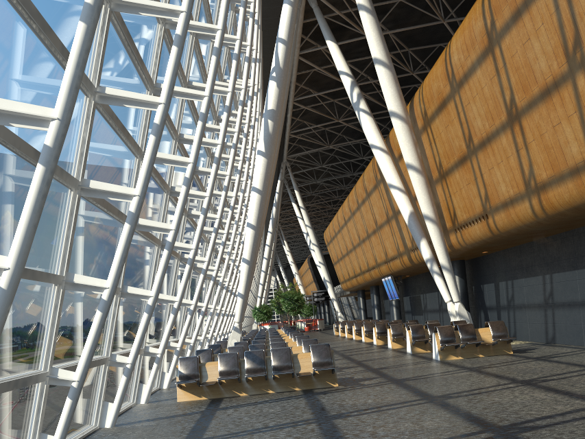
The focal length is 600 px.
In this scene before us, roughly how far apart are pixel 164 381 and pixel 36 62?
10.4m

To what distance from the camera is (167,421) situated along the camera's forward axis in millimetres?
9314

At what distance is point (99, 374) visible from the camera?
919 cm

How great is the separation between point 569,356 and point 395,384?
4.78 m

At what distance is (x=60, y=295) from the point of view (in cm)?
688

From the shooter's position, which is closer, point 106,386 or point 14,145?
point 14,145

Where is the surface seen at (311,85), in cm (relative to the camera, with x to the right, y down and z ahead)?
(129, -900, 4279)

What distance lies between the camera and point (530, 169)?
1363cm

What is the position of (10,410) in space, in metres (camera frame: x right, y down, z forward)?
(-2.91, 1.96, 5.98)

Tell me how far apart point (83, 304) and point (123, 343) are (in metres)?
2.75

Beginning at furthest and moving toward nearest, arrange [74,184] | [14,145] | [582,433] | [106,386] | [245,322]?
[245,322] → [106,386] → [74,184] → [582,433] → [14,145]

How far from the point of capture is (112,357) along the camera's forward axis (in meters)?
9.44

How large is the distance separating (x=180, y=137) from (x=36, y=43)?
703 centimetres

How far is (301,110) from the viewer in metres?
47.4

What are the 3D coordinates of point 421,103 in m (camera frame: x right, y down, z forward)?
(3.86, -3.42, 18.90)

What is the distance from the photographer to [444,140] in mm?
17937

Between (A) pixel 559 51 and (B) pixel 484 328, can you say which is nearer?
(A) pixel 559 51

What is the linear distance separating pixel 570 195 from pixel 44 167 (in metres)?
10.9

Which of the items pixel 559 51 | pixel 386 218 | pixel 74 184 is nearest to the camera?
pixel 74 184

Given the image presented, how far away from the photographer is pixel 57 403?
7.39 m

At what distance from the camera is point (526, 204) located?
14269 millimetres

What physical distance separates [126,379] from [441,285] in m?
14.2

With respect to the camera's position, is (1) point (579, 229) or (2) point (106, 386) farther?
(1) point (579, 229)
